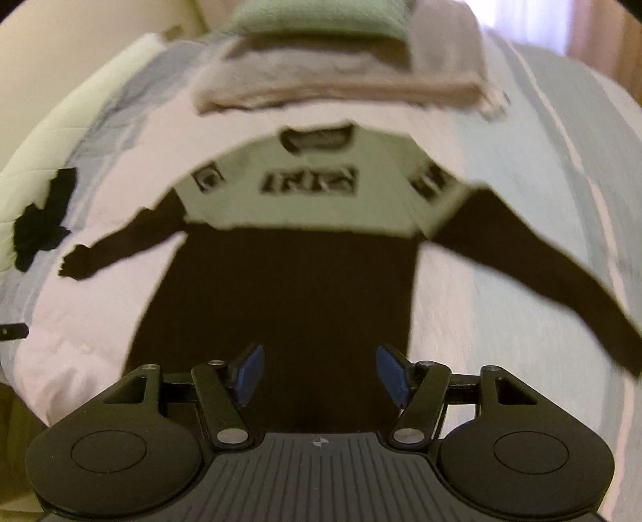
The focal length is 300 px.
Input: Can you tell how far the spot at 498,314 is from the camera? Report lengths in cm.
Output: Roughly 32.1 cm
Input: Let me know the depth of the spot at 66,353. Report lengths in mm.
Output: Roughly 420 mm
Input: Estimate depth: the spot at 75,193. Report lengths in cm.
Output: Roughly 68.0 cm
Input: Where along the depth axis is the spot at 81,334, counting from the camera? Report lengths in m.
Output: Roughly 0.433 m
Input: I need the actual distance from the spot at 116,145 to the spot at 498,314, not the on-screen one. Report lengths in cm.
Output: Roughly 106.9 cm
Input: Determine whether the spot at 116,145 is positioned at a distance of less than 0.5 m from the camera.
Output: No
